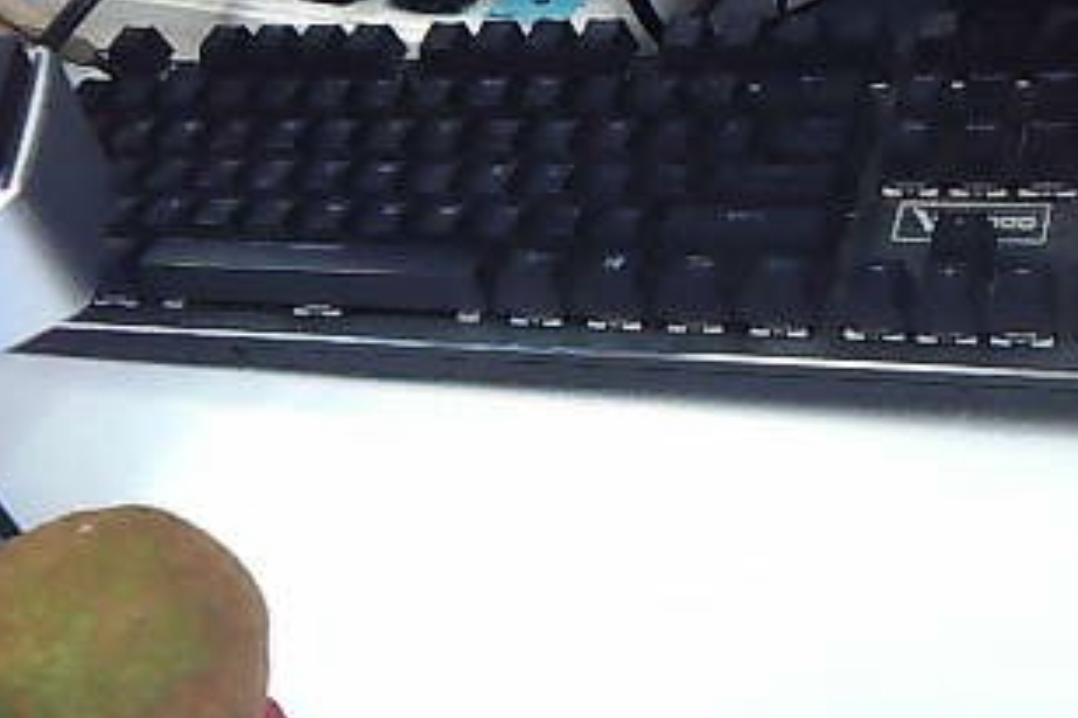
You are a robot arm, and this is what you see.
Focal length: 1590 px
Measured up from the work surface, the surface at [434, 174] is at 0.041 m.
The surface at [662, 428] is 0.000 m above the work surface.
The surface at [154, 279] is 0.030 m above the work surface.
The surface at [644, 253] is 0.038 m above the work surface.
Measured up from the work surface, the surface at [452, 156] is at 0.040 m.
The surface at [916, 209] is 0.036 m above the work surface.
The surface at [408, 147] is 0.040 m above the work surface.
